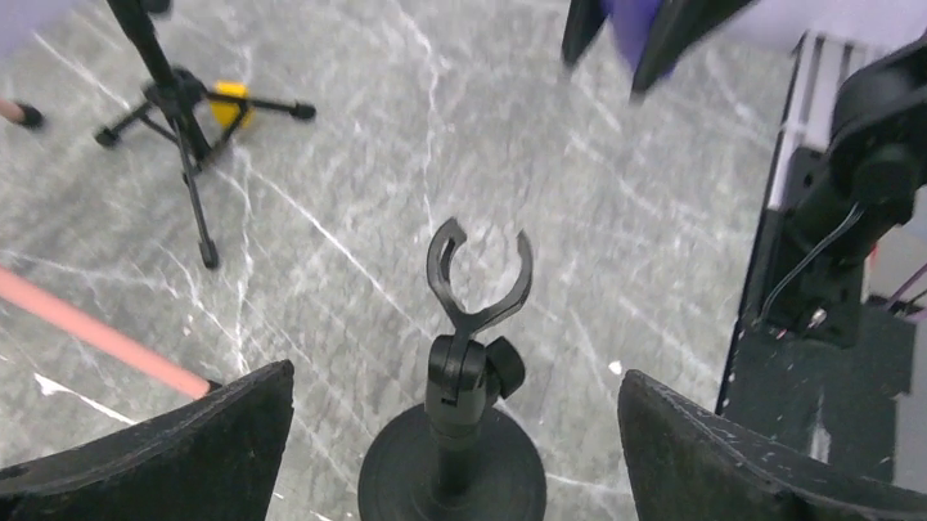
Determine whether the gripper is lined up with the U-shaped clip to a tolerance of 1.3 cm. No
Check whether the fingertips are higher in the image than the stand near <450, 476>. Yes
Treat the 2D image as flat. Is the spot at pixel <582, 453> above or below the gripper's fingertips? Below
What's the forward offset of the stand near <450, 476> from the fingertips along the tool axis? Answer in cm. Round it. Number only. 4
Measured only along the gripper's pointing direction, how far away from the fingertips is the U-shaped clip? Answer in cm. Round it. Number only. 4
